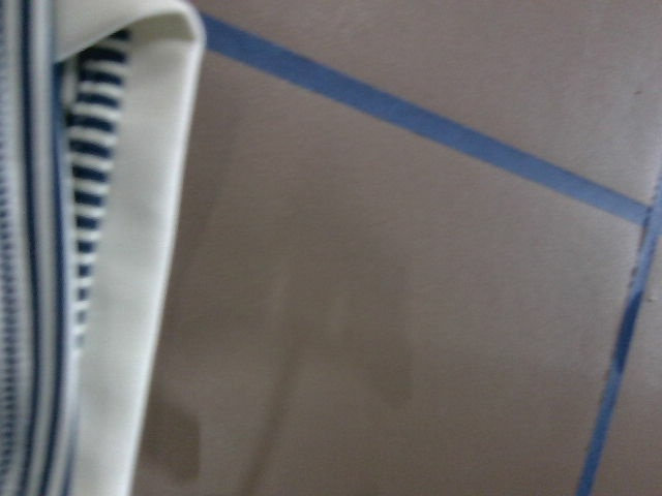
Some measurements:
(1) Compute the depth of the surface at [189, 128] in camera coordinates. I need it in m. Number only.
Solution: 0.150
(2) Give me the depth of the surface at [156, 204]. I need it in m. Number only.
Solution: 0.141
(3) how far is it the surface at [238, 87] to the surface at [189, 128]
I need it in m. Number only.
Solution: 0.021
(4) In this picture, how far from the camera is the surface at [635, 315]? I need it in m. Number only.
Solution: 0.236
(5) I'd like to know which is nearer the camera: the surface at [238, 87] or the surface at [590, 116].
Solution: surface at [238, 87]
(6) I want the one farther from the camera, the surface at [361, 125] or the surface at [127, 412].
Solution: surface at [361, 125]
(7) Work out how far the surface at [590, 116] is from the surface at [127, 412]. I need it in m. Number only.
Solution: 0.219
